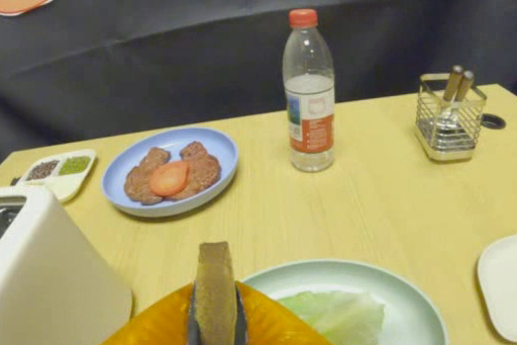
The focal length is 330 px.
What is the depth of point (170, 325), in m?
0.099
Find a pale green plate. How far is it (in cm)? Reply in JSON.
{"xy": [418, 324], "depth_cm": 18.8}
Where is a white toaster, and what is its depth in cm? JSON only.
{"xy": [1, 298], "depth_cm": 12.5}
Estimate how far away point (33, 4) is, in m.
0.609
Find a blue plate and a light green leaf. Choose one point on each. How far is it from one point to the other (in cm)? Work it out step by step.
Blue plate: at (219, 148), depth ≈ 51.7 cm
Light green leaf: at (338, 320), depth ≈ 21.7 cm
Offset in the image plane ≈ 18.7 cm
Depth offset = 51.7 − 21.7 = 30.0 cm
Total distance = √(offset in the image plane² + depth offset²) = √(18.7² + 30.0²) = 35.4 cm
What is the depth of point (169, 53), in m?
0.691
